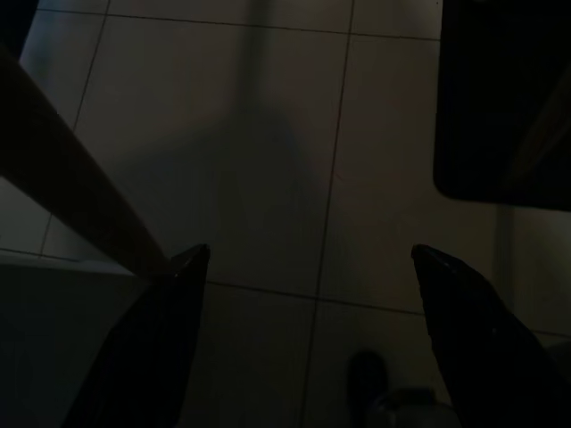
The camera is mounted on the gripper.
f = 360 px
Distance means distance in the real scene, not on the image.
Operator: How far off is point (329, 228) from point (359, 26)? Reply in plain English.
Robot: Straight-line distance, point (359, 26) to point (329, 228): 460 mm.
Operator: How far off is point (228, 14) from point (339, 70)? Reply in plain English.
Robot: Straight-line distance, point (339, 70) to point (228, 14): 296 mm.
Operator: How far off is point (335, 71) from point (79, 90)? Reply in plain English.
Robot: Straight-line distance, point (79, 90) to point (335, 71): 575 mm.
